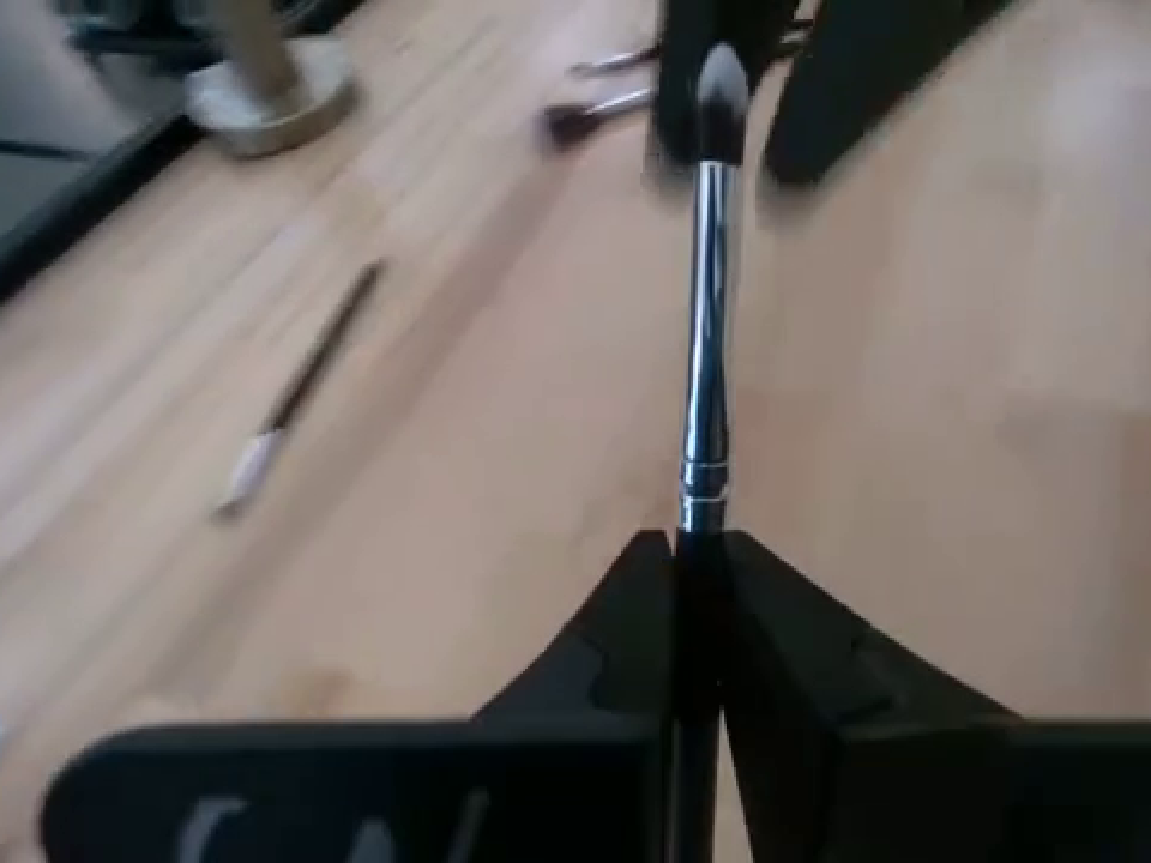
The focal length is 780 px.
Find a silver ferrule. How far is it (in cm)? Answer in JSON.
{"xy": [713, 262], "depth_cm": 9.8}
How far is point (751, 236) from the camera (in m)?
0.32
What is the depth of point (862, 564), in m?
0.22
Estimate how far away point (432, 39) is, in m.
0.51
